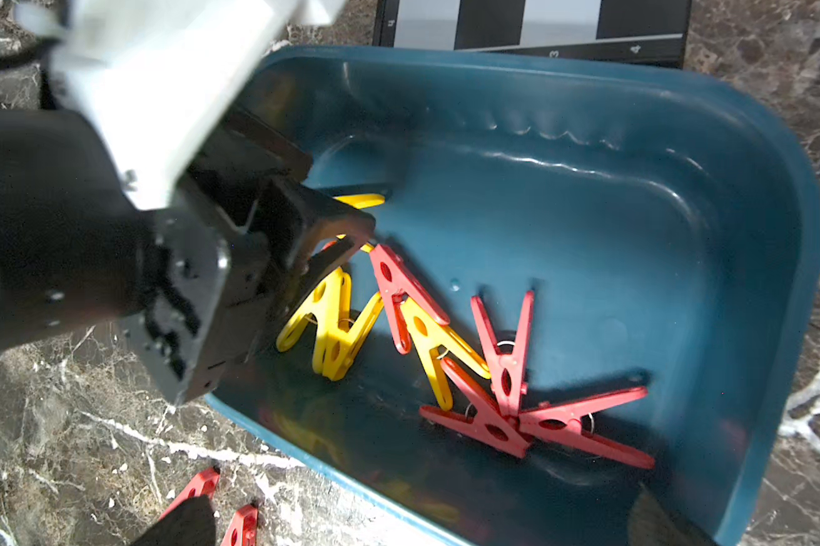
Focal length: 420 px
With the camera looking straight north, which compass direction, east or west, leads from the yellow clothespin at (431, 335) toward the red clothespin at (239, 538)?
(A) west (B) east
A
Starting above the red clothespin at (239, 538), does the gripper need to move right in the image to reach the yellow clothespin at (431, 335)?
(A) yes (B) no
A
